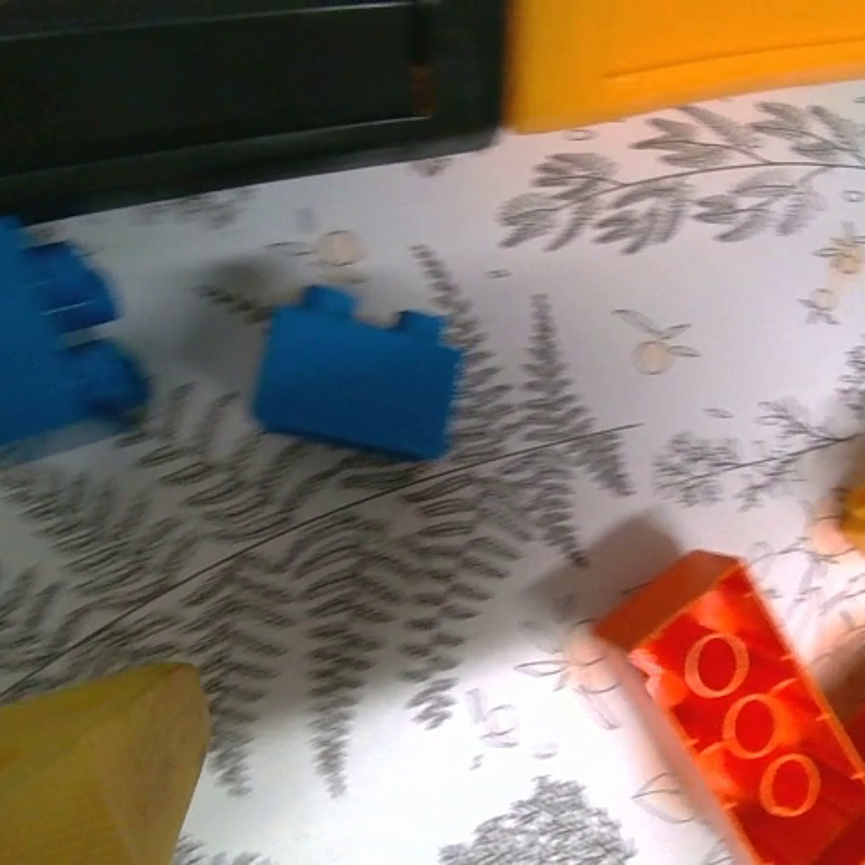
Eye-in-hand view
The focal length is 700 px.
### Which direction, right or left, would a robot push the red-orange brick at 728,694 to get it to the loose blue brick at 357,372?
left

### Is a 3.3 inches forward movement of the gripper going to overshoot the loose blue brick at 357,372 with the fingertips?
Yes.

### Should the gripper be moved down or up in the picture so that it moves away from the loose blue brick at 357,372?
down

